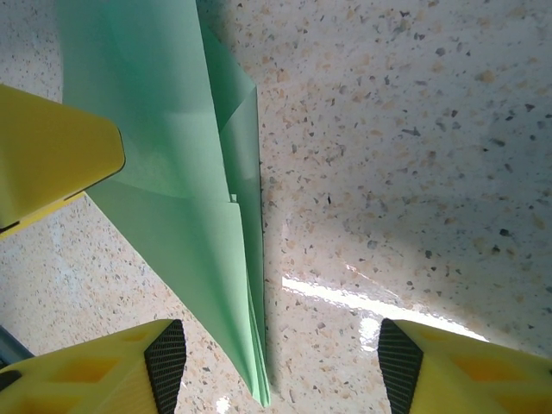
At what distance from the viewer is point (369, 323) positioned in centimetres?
12.0

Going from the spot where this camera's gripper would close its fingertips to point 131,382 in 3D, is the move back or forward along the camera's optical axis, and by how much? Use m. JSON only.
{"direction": "back", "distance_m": 0.031}

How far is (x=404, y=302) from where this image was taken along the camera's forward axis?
111 mm

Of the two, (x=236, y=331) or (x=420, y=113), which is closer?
(x=420, y=113)

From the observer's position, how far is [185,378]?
0.192 metres

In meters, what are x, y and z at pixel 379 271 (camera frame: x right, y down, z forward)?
(0.035, 0.021, 0.115)

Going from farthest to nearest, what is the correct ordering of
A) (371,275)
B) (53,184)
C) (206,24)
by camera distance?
(206,24)
(371,275)
(53,184)

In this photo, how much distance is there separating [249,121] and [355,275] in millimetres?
73

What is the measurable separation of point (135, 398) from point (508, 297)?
0.320 feet

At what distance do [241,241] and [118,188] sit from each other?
0.071m

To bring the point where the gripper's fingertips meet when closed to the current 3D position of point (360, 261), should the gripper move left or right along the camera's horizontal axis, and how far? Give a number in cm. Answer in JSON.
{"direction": "right", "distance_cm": 2.8}

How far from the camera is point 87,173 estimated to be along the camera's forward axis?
97mm

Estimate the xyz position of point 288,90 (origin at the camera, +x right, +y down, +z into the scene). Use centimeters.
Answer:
(0.4, -4.4, 12.4)

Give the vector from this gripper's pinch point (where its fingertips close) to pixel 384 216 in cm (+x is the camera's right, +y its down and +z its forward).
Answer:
(3.4, -3.3, 1.8)

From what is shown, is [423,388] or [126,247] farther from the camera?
[126,247]

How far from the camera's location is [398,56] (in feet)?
0.330

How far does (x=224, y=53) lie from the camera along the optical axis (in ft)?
0.450

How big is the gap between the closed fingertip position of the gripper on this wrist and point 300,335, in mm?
49

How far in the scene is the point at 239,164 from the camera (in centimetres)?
14.1

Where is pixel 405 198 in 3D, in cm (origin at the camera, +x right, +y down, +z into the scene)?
(4.0, -0.4, 10.6)

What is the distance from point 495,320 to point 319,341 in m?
0.063

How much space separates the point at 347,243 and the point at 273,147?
0.046 meters

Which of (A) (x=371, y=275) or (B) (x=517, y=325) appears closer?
(B) (x=517, y=325)

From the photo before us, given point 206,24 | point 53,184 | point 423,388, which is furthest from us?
point 206,24

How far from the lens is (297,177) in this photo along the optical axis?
0.419 feet

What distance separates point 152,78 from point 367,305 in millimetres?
131

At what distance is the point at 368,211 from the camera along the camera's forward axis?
0.373 feet
